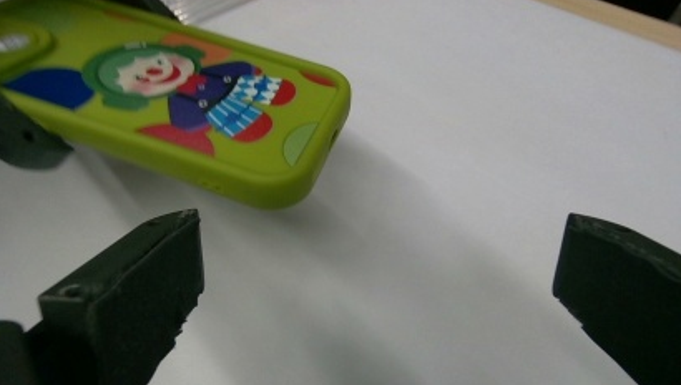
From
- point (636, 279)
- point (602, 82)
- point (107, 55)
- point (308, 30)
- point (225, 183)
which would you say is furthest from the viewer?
point (308, 30)

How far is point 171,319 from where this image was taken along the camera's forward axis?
0.07m

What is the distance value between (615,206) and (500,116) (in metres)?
0.08

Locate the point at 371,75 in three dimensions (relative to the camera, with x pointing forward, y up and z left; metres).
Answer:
(0.259, 0.084, -0.022)

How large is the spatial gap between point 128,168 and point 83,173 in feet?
0.09

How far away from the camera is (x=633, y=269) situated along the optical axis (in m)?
0.07

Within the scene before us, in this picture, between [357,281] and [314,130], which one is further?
[357,281]

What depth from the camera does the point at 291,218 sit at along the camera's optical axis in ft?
0.62

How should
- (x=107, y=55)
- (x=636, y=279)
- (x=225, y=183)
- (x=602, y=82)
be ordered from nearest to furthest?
1. (x=636, y=279)
2. (x=225, y=183)
3. (x=107, y=55)
4. (x=602, y=82)

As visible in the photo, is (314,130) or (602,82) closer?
(314,130)

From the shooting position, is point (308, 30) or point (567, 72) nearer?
point (567, 72)

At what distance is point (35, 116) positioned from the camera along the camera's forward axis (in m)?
0.12

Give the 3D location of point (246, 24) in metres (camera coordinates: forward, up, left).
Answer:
(0.308, 0.144, 0.080)

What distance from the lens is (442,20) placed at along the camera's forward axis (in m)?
0.30

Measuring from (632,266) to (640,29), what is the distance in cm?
32.3

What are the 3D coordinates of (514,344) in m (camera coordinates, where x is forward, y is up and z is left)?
(0.148, -0.063, -0.072)

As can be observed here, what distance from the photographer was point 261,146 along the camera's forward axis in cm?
12.3

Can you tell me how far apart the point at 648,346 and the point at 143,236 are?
0.10 m

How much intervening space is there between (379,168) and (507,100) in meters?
0.11

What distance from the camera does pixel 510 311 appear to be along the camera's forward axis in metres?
0.16

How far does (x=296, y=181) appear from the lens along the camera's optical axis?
11.7cm

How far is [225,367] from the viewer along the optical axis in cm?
14.6

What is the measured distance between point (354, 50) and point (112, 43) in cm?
17.5
